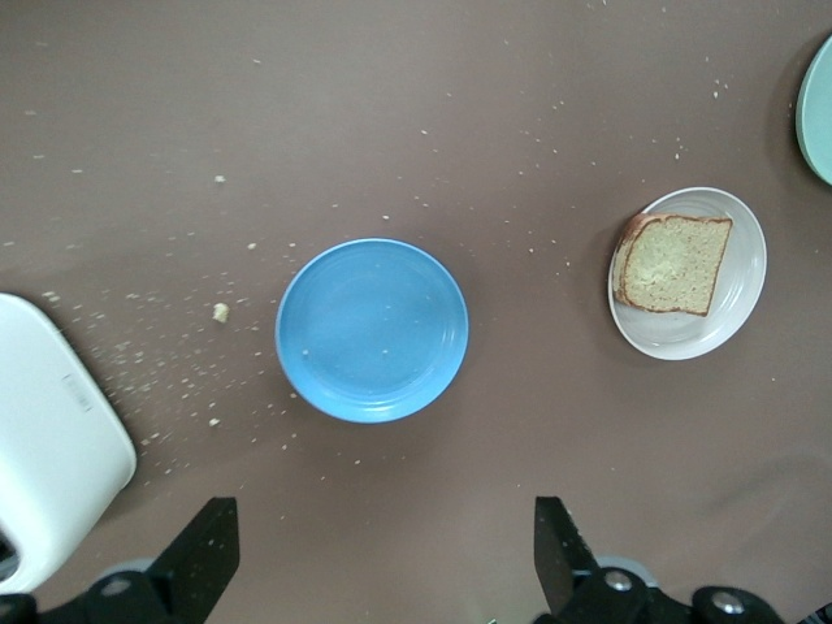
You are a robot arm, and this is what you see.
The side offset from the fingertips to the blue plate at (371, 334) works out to 4 centimetres to the left.
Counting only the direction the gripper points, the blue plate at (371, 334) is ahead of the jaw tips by 38 centimetres.
